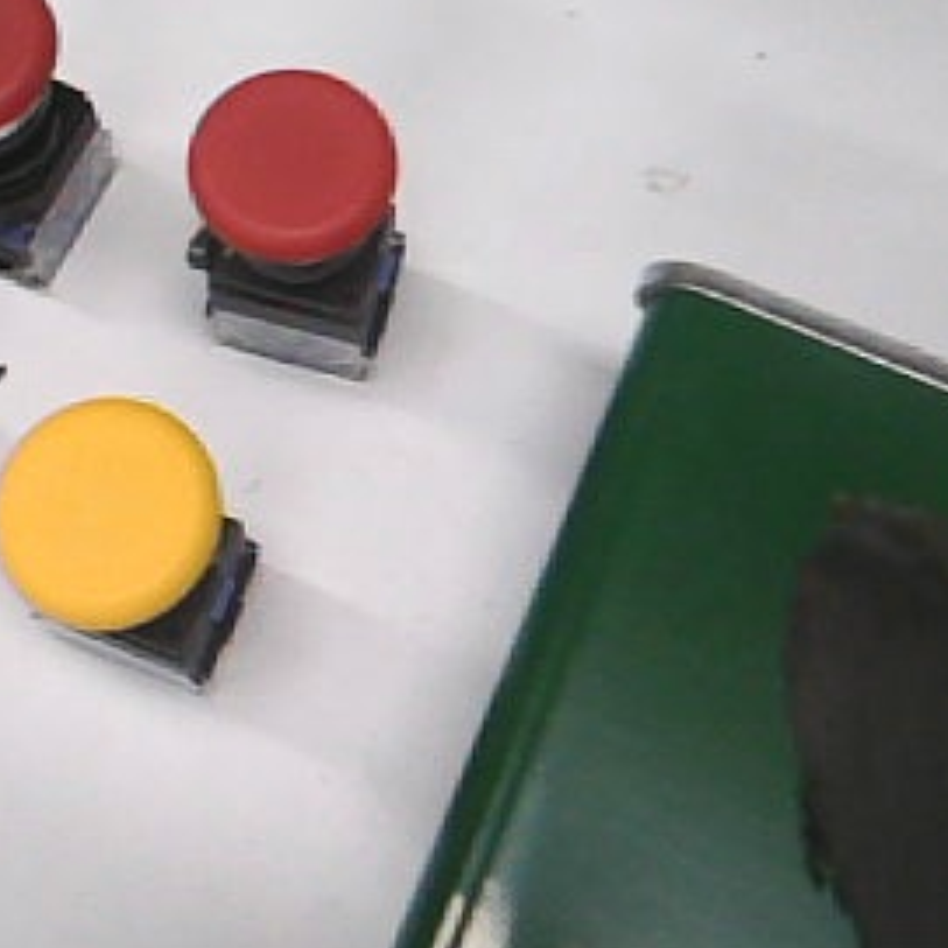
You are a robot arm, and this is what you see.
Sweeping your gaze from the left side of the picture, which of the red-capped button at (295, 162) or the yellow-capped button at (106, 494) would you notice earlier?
The yellow-capped button.
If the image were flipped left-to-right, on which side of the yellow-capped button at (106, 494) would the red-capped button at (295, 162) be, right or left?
Left.
